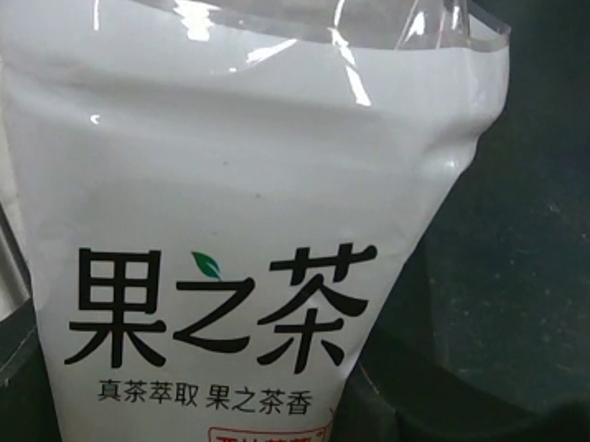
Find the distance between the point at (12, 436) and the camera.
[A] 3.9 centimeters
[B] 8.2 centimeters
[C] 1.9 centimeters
B
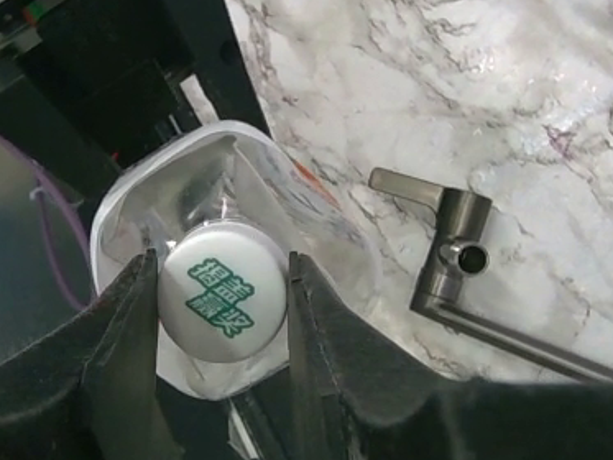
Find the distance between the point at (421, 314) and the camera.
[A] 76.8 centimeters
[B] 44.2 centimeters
B
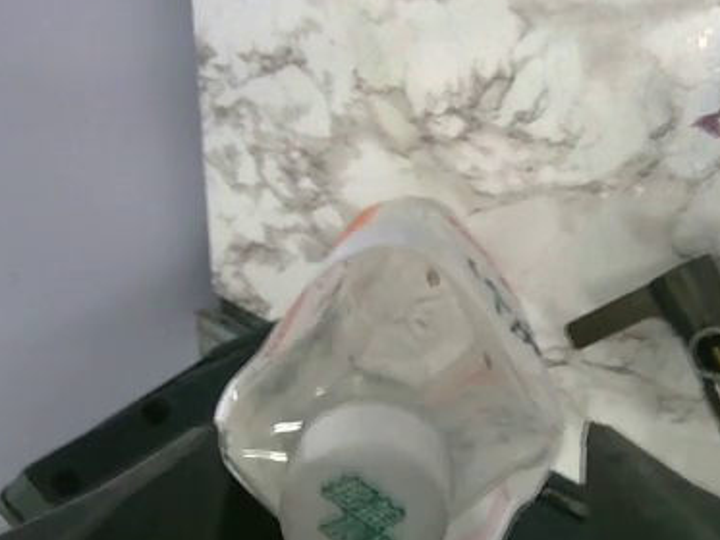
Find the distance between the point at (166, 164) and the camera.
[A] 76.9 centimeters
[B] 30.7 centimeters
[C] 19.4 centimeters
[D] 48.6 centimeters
A
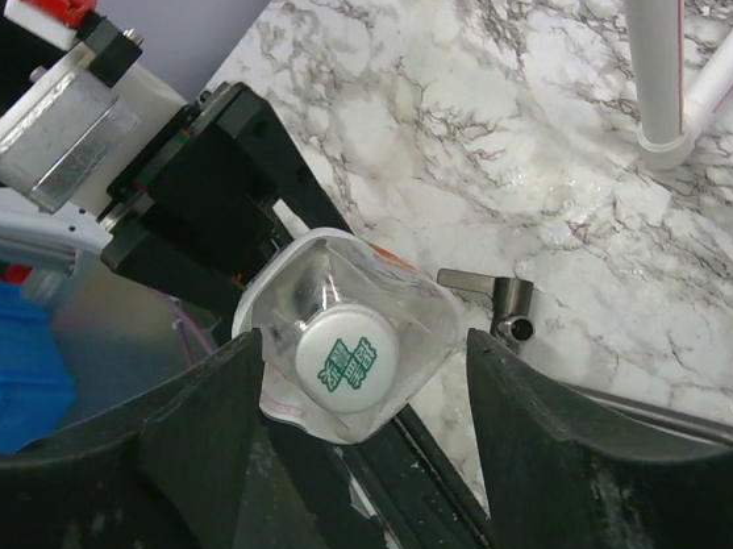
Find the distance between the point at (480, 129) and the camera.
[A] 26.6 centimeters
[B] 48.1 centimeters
B
